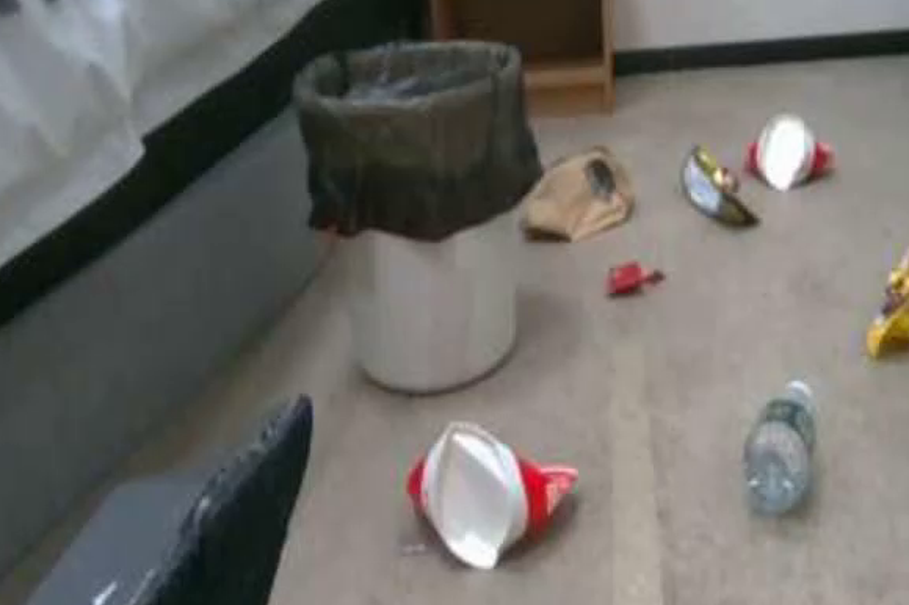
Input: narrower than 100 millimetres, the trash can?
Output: Nope
